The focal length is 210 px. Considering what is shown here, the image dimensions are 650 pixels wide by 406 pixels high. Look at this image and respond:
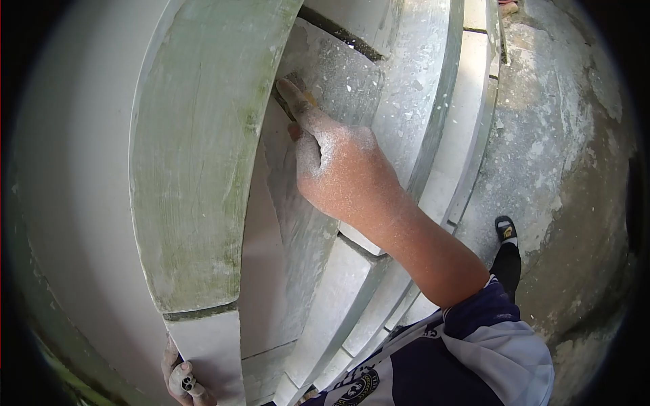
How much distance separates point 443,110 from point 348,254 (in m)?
0.27

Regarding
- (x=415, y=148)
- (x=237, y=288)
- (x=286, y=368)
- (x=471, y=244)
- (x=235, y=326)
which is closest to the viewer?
(x=237, y=288)

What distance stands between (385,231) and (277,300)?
245mm

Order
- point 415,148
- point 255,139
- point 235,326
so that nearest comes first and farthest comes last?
point 255,139 < point 235,326 < point 415,148

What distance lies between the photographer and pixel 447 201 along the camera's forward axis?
1.484 feet

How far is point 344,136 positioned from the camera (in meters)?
0.16

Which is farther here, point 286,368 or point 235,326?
point 286,368

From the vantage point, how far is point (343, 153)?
0.522 feet

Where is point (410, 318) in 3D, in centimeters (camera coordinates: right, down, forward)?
(62.6, 83.5, 126.2)

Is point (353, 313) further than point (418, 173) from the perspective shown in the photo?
Yes

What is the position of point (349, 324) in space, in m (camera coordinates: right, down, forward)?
(0.050, 0.242, 0.370)

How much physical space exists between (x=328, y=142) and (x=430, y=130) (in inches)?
6.60

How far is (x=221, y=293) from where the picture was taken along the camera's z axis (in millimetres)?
141

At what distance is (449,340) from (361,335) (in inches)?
22.03

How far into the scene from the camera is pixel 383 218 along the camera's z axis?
17.3 cm

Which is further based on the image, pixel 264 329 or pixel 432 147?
pixel 264 329

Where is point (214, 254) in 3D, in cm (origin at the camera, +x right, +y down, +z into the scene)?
(-7.6, 3.4, 12.5)

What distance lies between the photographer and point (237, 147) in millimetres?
107

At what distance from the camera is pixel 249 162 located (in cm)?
11.8

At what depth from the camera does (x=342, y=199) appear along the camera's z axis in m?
0.17

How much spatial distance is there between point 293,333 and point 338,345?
119 mm

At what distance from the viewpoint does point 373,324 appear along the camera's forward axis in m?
0.61

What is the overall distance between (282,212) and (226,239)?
0.429 feet
